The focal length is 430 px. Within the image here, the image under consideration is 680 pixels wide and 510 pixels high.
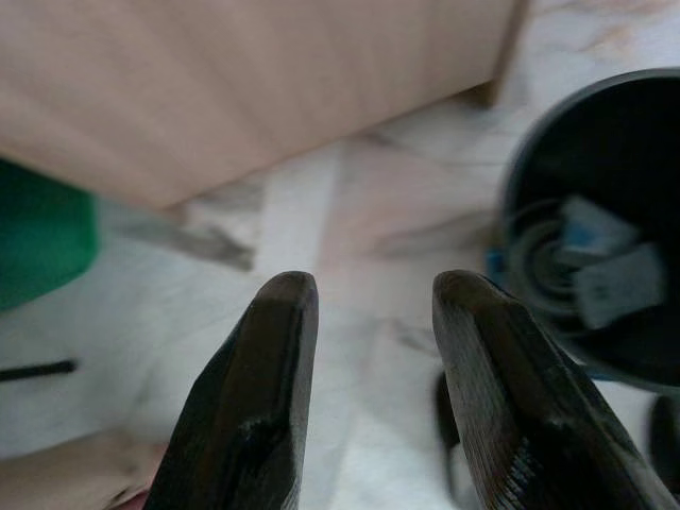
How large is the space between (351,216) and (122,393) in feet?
1.747

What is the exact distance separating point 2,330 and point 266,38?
32.31 inches

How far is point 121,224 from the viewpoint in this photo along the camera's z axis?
821mm

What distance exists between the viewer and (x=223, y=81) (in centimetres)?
43.4

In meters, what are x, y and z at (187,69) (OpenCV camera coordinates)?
(-0.148, -0.179, 0.402)

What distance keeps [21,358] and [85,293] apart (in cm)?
17.9

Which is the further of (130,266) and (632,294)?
(130,266)

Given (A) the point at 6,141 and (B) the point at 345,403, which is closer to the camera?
(A) the point at 6,141

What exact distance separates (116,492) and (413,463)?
390 mm

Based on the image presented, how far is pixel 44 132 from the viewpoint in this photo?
1.374 feet

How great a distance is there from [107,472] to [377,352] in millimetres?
377

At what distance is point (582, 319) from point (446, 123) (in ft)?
1.236

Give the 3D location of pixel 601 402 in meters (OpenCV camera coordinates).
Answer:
(0.036, 0.020, 0.061)

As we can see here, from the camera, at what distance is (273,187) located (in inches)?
28.87

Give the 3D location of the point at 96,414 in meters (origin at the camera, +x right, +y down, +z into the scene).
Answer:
(-0.464, 0.286, 0.802)

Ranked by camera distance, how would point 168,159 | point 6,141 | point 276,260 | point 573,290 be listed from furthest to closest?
point 276,260
point 573,290
point 168,159
point 6,141

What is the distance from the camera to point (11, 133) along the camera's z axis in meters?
0.406

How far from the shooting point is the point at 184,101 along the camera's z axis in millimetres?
443

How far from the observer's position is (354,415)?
2.148 ft

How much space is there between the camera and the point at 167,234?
2.603 ft

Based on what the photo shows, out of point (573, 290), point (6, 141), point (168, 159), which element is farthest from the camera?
point (573, 290)

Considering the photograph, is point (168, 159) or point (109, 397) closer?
point (168, 159)

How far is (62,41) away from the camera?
329 mm
